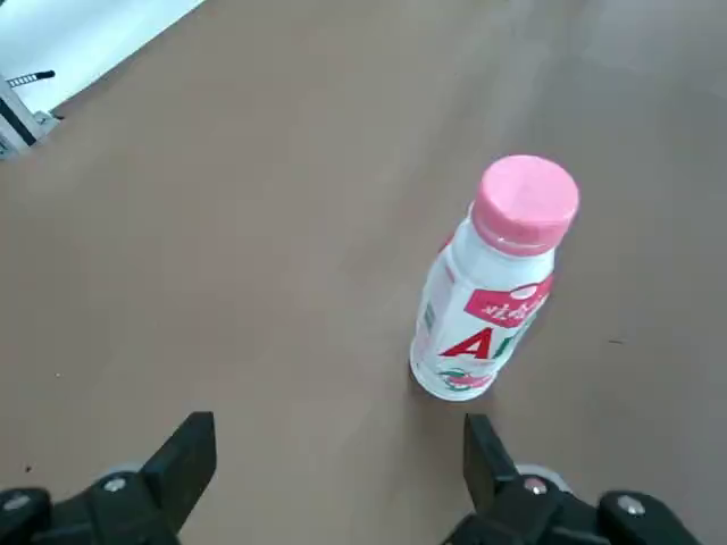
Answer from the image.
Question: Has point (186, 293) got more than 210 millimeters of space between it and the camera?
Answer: Yes.

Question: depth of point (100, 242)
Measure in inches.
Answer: Point (100, 242) sits about 16.2 inches away.

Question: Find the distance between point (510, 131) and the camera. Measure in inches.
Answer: Estimated at 18.9 inches.

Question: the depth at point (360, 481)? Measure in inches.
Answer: Roughly 12.0 inches from the viewpoint.

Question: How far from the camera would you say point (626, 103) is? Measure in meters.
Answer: Close to 0.502 meters.

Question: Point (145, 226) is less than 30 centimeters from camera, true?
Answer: No.

